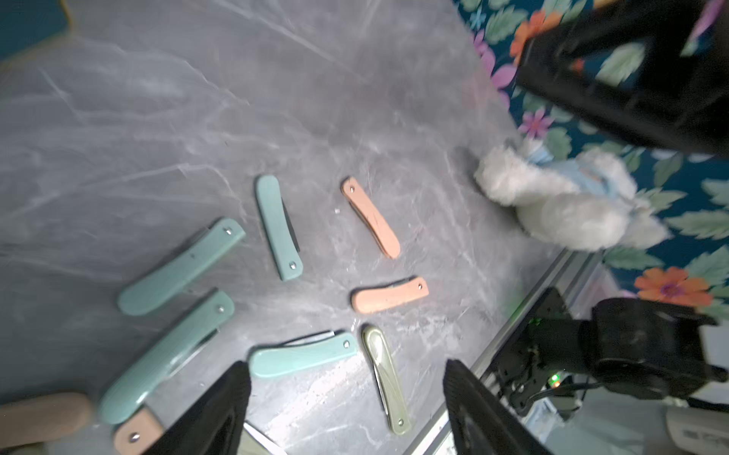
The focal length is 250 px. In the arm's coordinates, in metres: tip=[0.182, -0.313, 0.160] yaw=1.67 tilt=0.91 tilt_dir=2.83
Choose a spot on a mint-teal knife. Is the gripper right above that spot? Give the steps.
Mint-teal knife: at (301, 356)
Going straight down, the gripper lands at: (275, 347)
Offset right in the picture ≈ 0.022 m
Offset up in the picture ≈ -0.008 m
Picture right, in the arm's axes = (cos(yaw), sin(yaw)) = (cos(1.67), sin(1.67)) = (-0.099, 0.995)
Picture up, in the arm's axes = (-sin(yaw), cos(yaw)) = (-0.995, -0.099)
Move = offset right · picture right + offset up · picture up = 0.022 · (-0.099, 0.995) + (-0.008) · (-0.995, -0.099) = (0.006, 0.023) m
Target = tip + move = (0.182, -0.313) + (0.006, 0.023) = (0.188, -0.290) m
Length of the move = √(0.006² + 0.023²) = 0.024 m
Lined up (within 0.02 m)? 0.024 ≥ 0.02, so no
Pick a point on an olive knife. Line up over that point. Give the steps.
Olive knife: at (384, 378)
Going straight down, the gripper lands at: (275, 347)
Offset right in the picture ≈ 0.106 m
Offset up in the picture ≈ -0.031 m
Picture right, in the arm's axes = (cos(yaw), sin(yaw)) = (cos(1.67), sin(1.67)) = (-0.099, 0.995)
Picture up, in the arm's axes = (-sin(yaw), cos(yaw)) = (-0.995, -0.099)
Move = offset right · picture right + offset up · picture up = 0.106 · (-0.099, 0.995) + (-0.031) · (-0.995, -0.099) = (0.020, 0.109) m
Target = tip + move = (0.182, -0.313) + (0.020, 0.109) = (0.202, -0.204) m
Length of the move = √(0.020² + 0.109²) = 0.111 m
Already lined up (within 0.02 m)? 0.111 ≥ 0.02, so no
